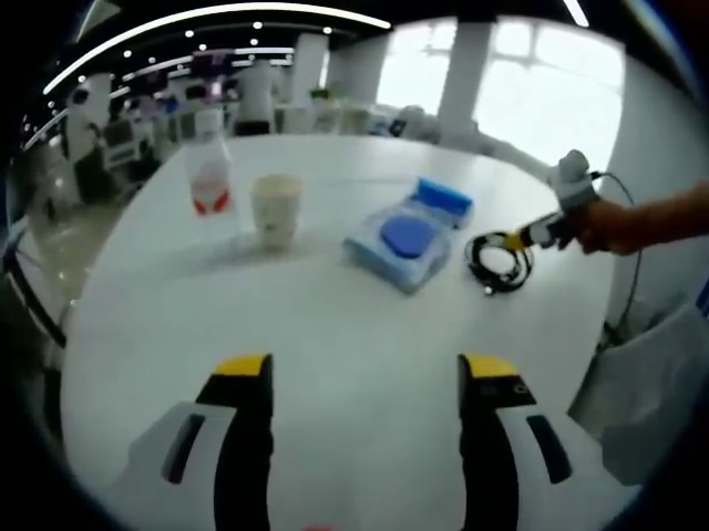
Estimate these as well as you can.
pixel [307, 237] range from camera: 315 millimetres
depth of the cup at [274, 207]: 245 millimetres
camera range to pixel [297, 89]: 3991 millimetres
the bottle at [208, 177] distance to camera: 191 millimetres
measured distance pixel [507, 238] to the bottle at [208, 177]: 403 millimetres
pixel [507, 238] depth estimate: 315 millimetres
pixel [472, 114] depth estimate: 2213 millimetres
